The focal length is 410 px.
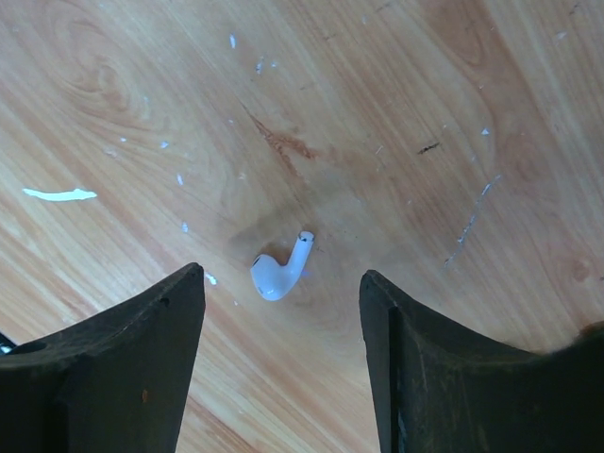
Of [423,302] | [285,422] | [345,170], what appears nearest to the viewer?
[345,170]

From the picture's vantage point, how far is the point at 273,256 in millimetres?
163

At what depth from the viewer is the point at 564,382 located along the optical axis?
39 mm

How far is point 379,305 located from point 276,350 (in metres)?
0.10

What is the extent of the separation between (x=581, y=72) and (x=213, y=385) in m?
0.20

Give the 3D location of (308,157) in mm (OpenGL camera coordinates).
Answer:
(2, 24, -139)

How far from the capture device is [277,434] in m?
0.23

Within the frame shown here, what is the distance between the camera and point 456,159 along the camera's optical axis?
0.13m

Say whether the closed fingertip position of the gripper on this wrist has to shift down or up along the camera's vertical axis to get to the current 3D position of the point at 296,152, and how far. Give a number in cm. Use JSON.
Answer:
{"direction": "up", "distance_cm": 4.2}

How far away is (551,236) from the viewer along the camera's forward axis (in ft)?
0.45

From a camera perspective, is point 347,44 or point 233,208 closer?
point 347,44

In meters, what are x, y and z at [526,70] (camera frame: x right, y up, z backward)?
(0.063, 0.044, -0.114)

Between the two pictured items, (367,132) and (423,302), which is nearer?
(367,132)

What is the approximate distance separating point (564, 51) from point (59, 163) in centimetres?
17.6

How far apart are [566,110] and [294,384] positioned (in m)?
0.16

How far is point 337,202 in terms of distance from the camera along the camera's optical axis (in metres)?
0.15

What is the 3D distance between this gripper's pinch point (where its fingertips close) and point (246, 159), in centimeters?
4.3

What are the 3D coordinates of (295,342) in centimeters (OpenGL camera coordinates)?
(-0.3, -5.3, -18.5)

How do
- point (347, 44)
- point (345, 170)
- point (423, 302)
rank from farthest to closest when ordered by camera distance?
point (423, 302) > point (345, 170) > point (347, 44)

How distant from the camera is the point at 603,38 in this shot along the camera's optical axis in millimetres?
107

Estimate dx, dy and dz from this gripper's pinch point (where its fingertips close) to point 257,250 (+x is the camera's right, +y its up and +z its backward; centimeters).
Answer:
(-1.0, 0.7, -1.4)

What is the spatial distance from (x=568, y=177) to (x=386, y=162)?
5.7 cm

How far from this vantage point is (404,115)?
0.415ft

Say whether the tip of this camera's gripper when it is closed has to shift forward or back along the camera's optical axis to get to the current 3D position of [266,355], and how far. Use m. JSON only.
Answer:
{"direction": "forward", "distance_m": 0.044}

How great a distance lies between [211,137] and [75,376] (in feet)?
0.32

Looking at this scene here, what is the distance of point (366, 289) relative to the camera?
0.419 feet
